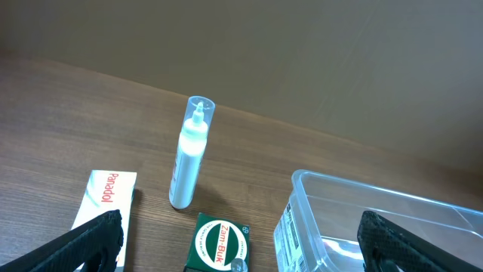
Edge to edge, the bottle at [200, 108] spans 2.8 centimetres.
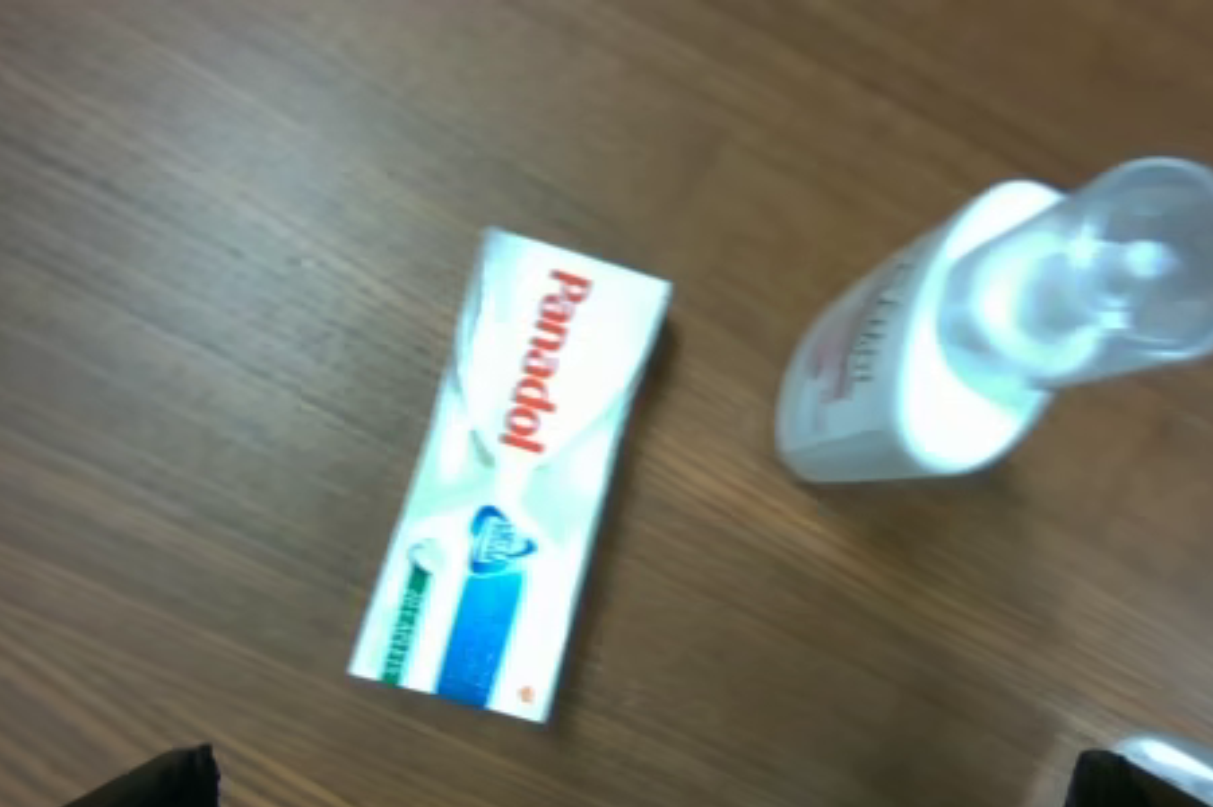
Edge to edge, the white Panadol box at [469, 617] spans 4.7 centimetres.
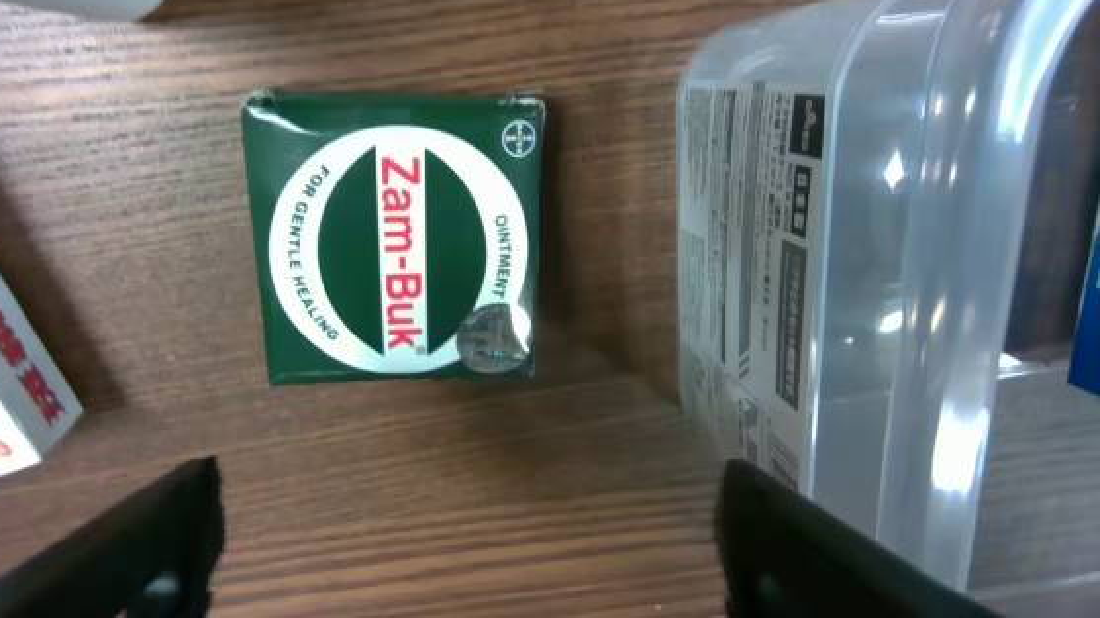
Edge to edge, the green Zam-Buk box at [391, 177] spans 5.9 centimetres.
